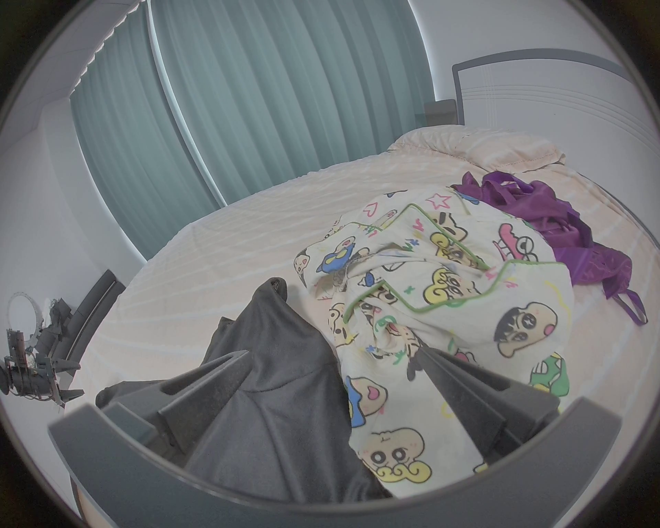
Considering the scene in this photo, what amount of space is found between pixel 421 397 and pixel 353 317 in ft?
0.287

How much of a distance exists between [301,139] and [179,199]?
119.4 cm

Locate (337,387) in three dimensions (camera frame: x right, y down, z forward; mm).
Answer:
(6, 104, 131)

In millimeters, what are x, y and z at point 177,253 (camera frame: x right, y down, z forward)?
(-683, -45, 646)

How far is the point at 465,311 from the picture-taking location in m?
0.093

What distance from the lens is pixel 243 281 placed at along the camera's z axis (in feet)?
1.052

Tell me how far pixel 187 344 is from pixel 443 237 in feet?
1.239

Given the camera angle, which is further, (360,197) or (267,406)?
(360,197)

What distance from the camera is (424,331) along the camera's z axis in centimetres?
12.5

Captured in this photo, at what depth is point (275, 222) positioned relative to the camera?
493 millimetres

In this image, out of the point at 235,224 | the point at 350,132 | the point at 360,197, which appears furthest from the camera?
the point at 350,132

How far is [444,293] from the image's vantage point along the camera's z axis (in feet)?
0.341

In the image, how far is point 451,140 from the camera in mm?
468

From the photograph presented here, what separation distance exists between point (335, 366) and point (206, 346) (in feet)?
0.682

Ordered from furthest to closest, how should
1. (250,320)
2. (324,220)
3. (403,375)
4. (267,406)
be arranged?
(324,220)
(250,320)
(267,406)
(403,375)

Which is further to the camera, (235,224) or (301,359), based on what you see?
(235,224)

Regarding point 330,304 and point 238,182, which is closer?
point 330,304

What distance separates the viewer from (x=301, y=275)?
216 millimetres

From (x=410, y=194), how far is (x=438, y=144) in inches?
23.33

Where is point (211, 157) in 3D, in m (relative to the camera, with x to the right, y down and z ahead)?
(-0.900, -0.809, 1.078)

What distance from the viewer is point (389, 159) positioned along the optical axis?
25.53 inches

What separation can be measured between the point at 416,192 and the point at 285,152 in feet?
4.050

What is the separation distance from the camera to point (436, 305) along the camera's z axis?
10.3cm
